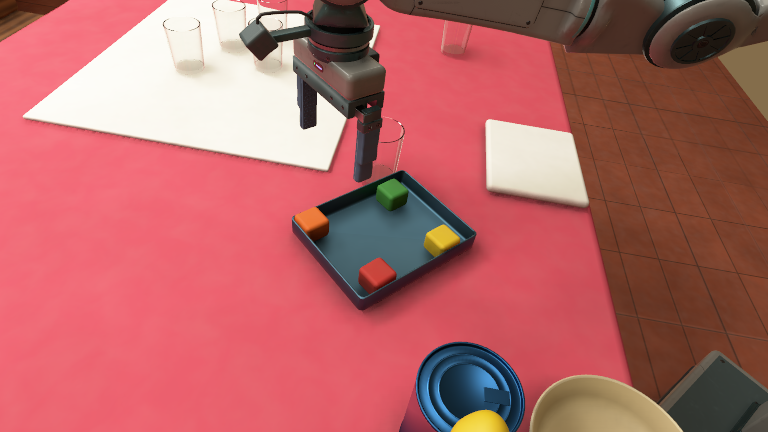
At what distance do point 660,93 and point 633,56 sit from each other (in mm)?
467

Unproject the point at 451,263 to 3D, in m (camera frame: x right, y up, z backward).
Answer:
(0.101, -0.071, -0.727)

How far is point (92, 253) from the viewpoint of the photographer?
26.39 inches

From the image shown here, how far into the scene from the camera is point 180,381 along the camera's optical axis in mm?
556

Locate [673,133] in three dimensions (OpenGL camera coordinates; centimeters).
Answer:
(151.3, 43.1, -254.3)

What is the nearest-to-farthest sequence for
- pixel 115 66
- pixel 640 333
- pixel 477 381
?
pixel 477 381
pixel 115 66
pixel 640 333

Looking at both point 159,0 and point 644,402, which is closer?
point 644,402

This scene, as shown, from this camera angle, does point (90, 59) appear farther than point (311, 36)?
Yes

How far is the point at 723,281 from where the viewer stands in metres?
1.819

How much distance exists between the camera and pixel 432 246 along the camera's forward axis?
0.715 meters

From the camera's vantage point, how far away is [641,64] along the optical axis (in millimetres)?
3110

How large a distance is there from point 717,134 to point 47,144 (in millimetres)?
2945

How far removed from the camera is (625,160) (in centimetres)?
231.9

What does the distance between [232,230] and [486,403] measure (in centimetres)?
45.3

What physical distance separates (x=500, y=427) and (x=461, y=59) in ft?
3.293

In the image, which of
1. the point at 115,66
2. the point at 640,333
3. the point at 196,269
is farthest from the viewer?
the point at 640,333

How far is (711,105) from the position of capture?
281.2 centimetres

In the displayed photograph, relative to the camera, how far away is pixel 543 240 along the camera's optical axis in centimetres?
78.3

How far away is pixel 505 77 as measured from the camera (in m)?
1.166

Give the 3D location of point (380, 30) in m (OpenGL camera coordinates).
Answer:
(-0.009, 0.487, -1.278)

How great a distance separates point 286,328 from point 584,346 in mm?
393

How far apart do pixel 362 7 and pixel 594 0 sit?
0.728 feet

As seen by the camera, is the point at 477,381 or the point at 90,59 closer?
the point at 477,381
